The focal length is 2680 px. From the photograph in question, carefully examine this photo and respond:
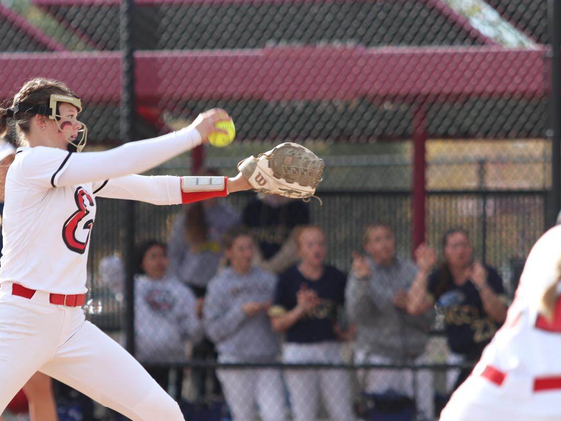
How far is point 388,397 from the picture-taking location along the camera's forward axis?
706 inches

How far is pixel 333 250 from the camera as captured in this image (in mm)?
21807

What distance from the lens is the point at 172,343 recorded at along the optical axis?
18.6 meters

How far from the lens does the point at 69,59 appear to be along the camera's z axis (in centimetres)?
1884

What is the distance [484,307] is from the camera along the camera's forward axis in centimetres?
1753

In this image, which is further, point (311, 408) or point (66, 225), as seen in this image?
point (311, 408)

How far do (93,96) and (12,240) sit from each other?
886cm

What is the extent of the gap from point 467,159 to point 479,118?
10.4 metres

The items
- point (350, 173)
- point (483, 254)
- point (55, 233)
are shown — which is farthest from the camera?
point (350, 173)

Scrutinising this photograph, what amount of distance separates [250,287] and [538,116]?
429 centimetres

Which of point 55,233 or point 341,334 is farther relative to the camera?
point 341,334

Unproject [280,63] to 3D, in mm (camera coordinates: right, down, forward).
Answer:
(0, -1000, 18313)

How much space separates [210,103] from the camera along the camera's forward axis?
21184 mm

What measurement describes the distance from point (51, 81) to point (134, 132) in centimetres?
829

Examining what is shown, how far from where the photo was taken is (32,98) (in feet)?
32.6

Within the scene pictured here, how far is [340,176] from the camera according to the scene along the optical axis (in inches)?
1400

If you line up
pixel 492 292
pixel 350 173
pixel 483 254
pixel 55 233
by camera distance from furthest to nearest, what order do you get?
pixel 350 173, pixel 483 254, pixel 492 292, pixel 55 233

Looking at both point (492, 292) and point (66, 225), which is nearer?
point (66, 225)

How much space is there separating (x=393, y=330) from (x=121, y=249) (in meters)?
4.27

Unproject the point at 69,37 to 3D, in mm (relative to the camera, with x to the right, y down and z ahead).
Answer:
(-2279, -1870, 29009)

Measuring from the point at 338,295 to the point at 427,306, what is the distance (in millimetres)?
755

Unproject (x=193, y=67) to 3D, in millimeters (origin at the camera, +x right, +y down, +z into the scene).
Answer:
(-596, -986, 18480)

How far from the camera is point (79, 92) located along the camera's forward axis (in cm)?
1875
